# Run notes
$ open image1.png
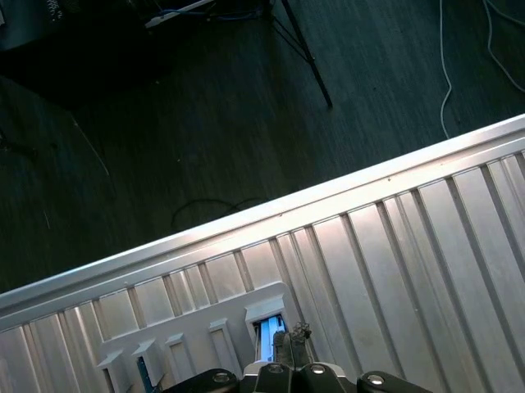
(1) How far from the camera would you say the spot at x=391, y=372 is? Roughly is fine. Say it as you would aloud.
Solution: thirty-three centimetres
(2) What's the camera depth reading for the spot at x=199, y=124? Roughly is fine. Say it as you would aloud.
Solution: one hundred sixteen centimetres
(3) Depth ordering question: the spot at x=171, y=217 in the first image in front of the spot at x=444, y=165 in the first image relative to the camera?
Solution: nope
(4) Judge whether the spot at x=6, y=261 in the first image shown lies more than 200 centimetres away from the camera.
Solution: nope
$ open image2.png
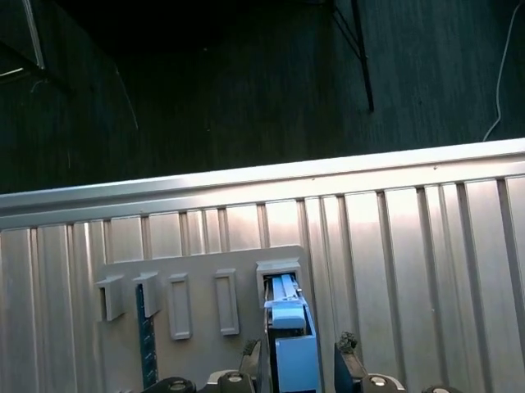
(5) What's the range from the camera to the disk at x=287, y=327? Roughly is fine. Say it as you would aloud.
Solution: sixteen centimetres
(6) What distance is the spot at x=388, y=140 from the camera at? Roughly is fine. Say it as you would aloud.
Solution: one hundred twelve centimetres
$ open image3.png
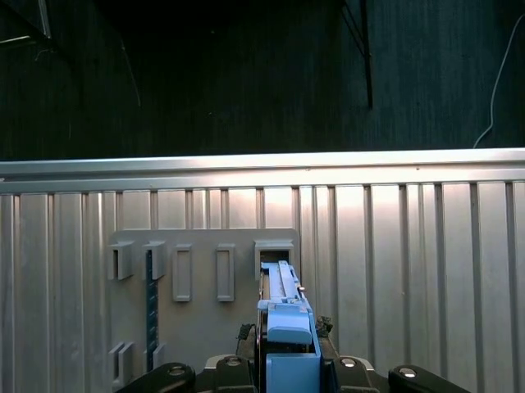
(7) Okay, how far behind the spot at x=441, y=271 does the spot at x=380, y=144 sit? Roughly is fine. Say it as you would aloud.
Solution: eighty centimetres
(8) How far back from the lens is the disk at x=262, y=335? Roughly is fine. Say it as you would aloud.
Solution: fourteen centimetres
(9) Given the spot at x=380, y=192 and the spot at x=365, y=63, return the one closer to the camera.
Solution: the spot at x=380, y=192
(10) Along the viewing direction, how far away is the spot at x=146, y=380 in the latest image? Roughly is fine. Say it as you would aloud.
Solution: nine centimetres
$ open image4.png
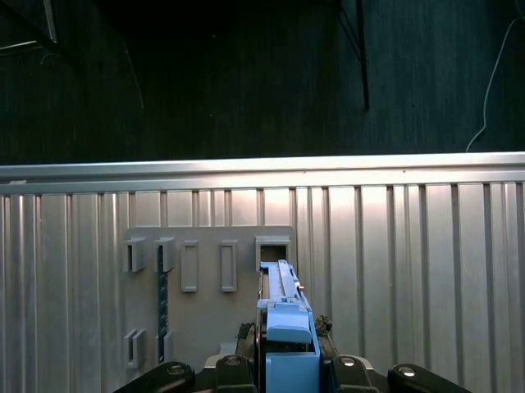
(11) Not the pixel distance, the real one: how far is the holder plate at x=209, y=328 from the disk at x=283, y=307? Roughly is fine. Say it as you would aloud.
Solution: twenty-seven centimetres
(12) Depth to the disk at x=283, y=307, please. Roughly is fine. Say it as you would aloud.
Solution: fifteen centimetres
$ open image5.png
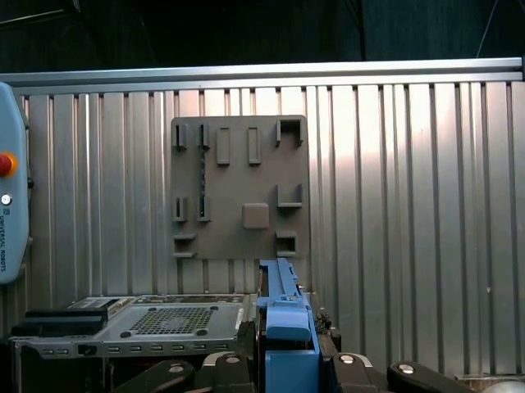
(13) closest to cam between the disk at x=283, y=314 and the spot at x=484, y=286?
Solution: the disk at x=283, y=314
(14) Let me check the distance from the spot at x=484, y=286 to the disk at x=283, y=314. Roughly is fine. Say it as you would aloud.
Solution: fifty centimetres
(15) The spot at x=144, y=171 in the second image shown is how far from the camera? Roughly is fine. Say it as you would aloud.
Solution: one hundred fifteen centimetres
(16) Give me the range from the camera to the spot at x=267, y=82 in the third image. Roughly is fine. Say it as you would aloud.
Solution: one hundred seventeen centimetres
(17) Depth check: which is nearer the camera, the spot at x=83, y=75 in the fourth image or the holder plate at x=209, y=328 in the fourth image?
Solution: the holder plate at x=209, y=328 in the fourth image
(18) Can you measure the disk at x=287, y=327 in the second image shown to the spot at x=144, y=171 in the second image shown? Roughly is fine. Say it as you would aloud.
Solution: one hundred nine centimetres
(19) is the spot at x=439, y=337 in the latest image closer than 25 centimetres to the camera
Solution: nope
